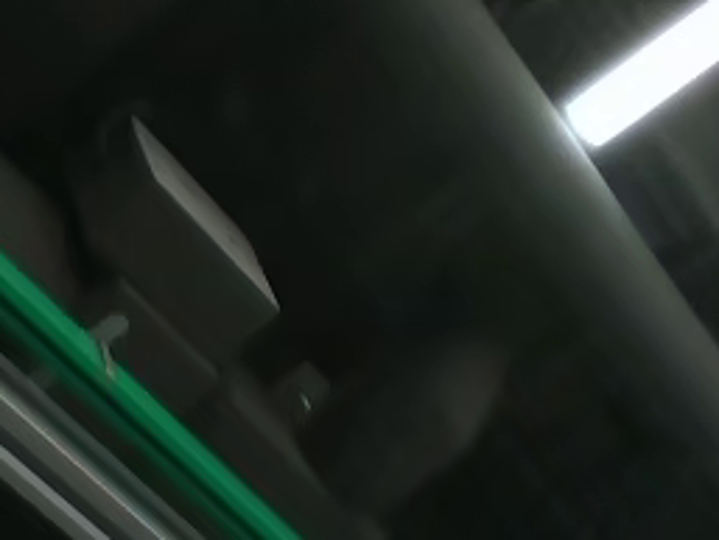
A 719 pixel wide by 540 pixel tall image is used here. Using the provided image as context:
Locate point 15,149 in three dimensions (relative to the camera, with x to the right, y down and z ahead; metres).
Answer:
(-0.541, -0.192, 2.656)

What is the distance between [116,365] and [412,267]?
2.365ft

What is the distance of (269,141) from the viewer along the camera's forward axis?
2809 millimetres

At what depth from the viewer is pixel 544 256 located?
3.029 metres

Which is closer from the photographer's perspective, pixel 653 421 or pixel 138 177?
pixel 138 177

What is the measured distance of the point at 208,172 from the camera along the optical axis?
279.9 cm

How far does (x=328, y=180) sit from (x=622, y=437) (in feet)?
2.943

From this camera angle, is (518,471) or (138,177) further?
(518,471)

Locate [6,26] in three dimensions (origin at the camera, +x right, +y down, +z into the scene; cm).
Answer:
(-53.2, -37.1, 255.4)

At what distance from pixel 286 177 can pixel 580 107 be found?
0.551 metres

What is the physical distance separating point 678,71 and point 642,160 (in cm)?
19.9

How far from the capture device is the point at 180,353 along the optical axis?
2.638 m

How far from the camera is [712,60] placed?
305.1cm

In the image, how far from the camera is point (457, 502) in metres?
3.334

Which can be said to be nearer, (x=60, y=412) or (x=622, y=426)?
(x=60, y=412)

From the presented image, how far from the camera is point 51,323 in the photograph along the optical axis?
7.765 feet

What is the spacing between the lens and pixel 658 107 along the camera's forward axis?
3112 millimetres

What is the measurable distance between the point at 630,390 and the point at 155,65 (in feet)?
3.849

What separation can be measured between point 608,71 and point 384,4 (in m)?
0.519

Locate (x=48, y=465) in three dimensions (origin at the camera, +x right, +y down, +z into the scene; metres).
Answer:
(-0.430, 0.274, 2.337)

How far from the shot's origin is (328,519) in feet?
9.824
